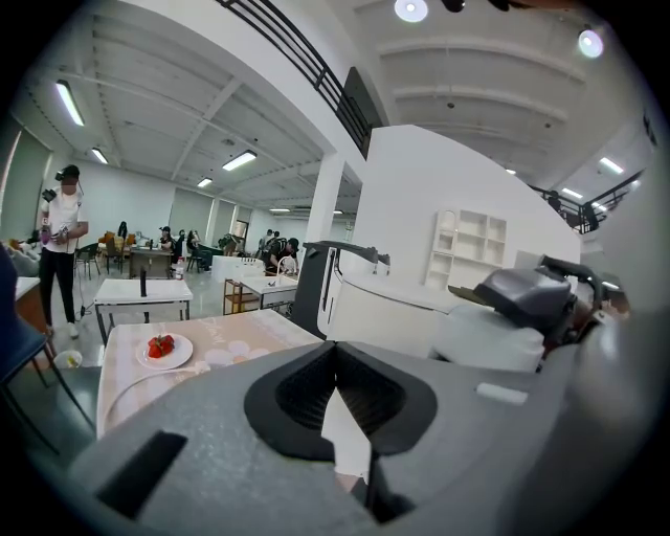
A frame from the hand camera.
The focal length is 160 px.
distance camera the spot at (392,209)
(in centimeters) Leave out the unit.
247.3
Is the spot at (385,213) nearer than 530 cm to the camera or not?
yes
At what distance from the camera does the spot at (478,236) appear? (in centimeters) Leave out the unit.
172.9
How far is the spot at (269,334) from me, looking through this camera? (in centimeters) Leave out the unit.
51.7
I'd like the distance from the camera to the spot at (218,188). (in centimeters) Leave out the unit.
449.9
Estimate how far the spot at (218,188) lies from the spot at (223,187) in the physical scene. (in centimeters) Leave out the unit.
20.7
